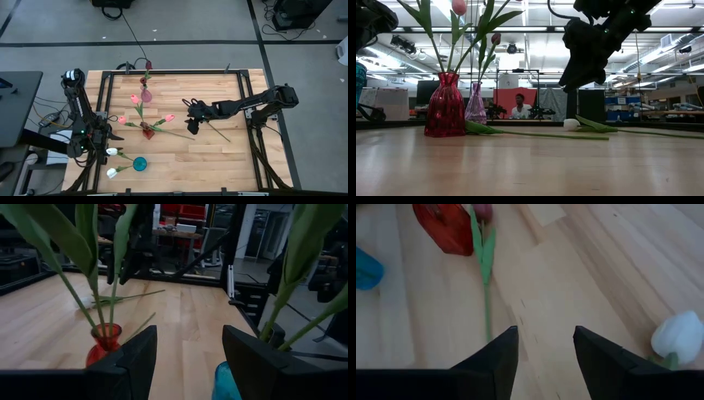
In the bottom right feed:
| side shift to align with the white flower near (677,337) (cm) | 11.6 to the right |
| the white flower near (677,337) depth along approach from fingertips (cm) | 3.5 |
